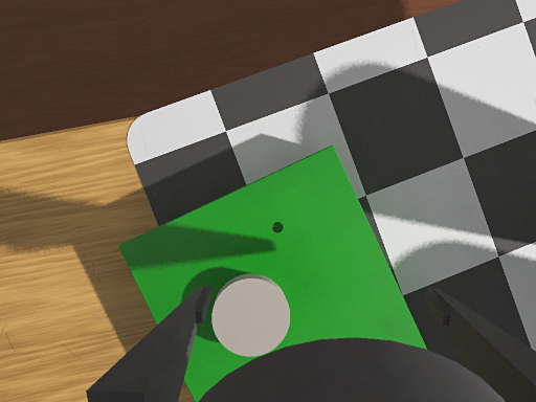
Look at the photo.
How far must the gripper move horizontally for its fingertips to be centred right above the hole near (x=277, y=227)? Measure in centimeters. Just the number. 2.5
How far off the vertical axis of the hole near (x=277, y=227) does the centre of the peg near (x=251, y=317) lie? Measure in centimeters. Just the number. 4.1
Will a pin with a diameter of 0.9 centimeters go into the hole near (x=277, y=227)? No.
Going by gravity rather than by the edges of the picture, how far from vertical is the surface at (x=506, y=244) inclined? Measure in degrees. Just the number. 90
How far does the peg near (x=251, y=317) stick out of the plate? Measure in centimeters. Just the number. 1.0
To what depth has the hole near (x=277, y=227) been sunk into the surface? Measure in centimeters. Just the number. 0.3
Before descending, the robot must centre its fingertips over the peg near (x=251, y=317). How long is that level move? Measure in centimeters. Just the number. 3.0
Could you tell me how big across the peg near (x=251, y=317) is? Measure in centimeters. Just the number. 3.5
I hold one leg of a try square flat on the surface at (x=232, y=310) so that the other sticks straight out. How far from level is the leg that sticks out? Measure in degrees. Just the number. 90
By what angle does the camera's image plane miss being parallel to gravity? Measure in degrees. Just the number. 86
